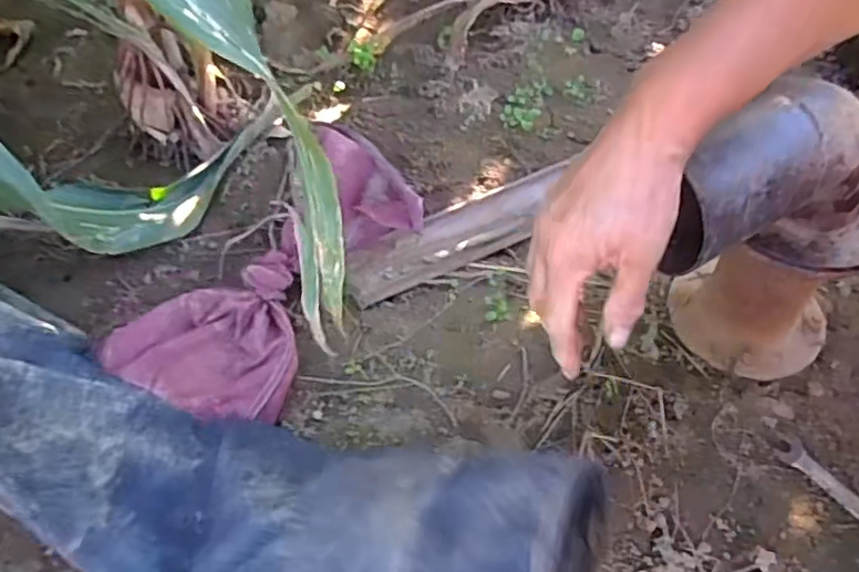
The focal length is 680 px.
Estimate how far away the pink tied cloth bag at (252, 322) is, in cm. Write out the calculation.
Endpoints: (397, 170), (167, 402)
Actual span ≈ 30.7 cm
Apparent span = √((397 − 167)² + (402 − 170)²) = 327 px
Depth = focal length × actual span ÷ apparent span = 680 × 30.7 ÷ 327 = 63.8 cm
